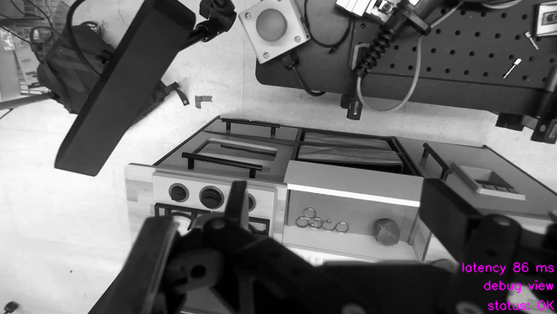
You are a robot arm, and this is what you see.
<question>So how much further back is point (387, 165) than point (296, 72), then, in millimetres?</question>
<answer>400 mm</answer>
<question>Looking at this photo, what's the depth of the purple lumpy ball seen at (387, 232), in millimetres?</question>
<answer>787 mm</answer>
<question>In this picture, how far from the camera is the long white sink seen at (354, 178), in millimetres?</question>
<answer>798 mm</answer>
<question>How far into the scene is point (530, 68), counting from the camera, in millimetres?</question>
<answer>501 mm</answer>
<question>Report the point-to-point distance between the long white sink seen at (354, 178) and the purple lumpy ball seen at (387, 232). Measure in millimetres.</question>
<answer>154 mm</answer>
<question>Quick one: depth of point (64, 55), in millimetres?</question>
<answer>1255 mm</answer>
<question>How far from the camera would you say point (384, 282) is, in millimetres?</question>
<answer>88 mm</answer>
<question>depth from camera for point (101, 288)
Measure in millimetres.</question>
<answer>1895 mm</answer>
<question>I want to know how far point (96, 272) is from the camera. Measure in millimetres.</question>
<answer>1853 mm</answer>
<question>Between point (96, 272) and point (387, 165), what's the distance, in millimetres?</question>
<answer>1774 mm</answer>
